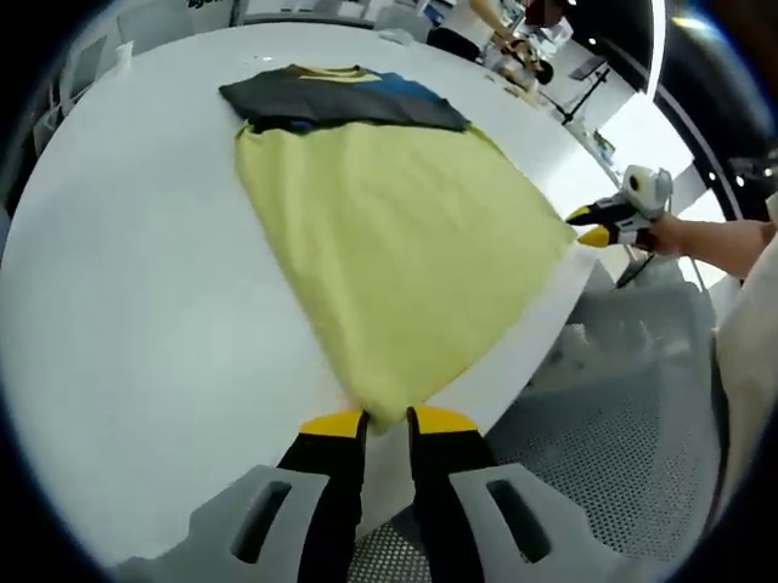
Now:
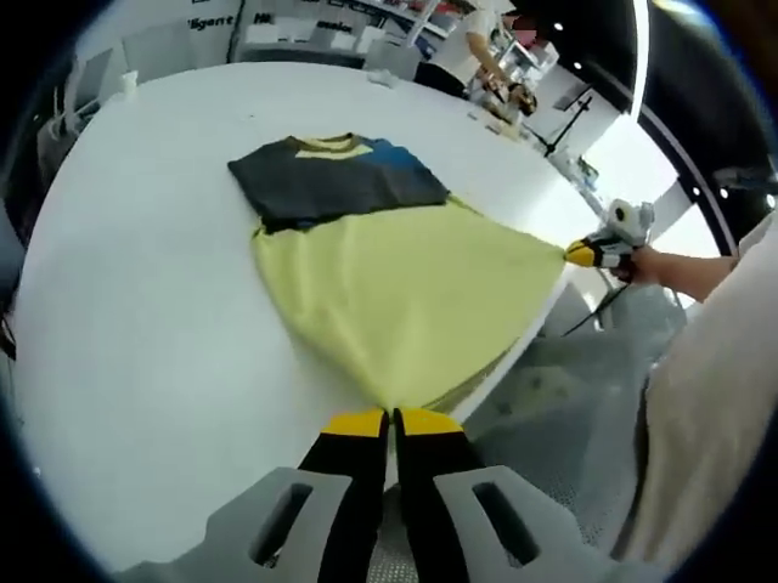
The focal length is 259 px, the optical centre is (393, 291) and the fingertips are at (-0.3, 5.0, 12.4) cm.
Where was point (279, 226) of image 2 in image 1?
[268, 125]
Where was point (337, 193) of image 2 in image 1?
[341, 103]
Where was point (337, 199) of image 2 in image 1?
[341, 108]
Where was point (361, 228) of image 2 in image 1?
[370, 139]
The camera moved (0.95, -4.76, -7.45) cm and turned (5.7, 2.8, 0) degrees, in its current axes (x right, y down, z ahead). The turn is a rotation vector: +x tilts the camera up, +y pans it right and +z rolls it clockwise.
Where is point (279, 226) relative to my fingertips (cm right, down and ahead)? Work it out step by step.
In image 1: (268, 125)
Lens distortion: too large to triangulate
Depth by eye ≈ 25.2 cm
Right of the camera ≈ -12.3 cm
Down from the camera ≈ -6.9 cm
Offset = (right, down, depth) - fingertips = (-12.3, -6.9, 25.2) - (-0.3, 5.0, 12.4) = (-12.0, -11.9, 12.8) cm
Would the fingertips close on that exact spot? no
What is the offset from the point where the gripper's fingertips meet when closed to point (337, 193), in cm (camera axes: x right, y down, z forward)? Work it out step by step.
In image 1: (341, 103)
Lens distortion: too large to triangulate
Depth by eye ≈ 31.3 cm
Right of the camera ≈ -7.3 cm
Down from the camera ≈ -12.6 cm
Offset = (right, down, depth) - fingertips = (-7.3, -12.6, 31.3) - (-0.3, 5.0, 12.4) = (-7.0, -17.6, 18.9) cm
Would the fingertips close on that exact spot? no
